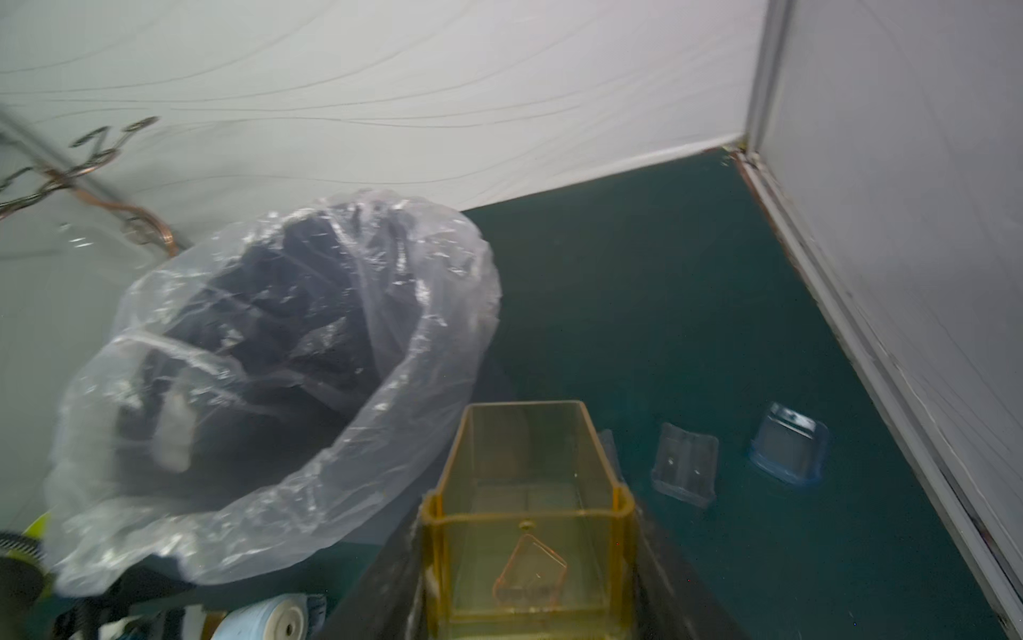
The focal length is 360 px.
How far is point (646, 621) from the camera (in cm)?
7.7
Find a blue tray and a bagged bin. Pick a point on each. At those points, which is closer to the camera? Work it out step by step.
Blue tray: at (789, 444), depth ≈ 37.0 cm
Bagged bin: at (277, 360), depth ≈ 31.1 cm
Compare the depths: 31.1 < 37.0
Answer: bagged bin
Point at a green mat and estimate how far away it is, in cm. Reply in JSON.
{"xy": [719, 278], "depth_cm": 50.1}
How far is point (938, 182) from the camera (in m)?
0.336
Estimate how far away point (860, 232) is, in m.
0.443
